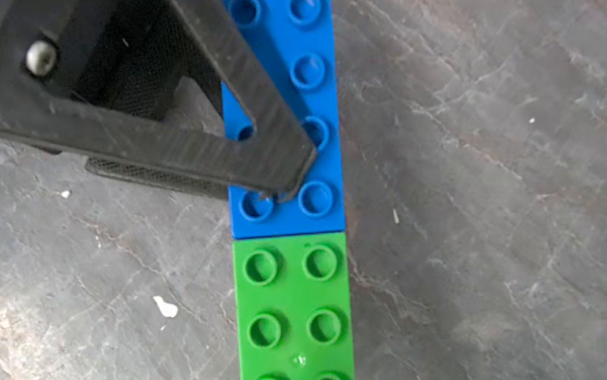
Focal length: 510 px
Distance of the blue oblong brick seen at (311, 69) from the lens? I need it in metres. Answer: 0.146 metres
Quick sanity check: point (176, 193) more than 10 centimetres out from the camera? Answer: yes
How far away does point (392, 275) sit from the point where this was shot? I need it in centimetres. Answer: 21.4 centimetres
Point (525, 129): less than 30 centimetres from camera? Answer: yes
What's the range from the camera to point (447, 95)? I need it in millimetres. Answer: 236 millimetres
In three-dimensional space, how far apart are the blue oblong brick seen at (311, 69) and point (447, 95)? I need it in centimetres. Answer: 10.9 centimetres
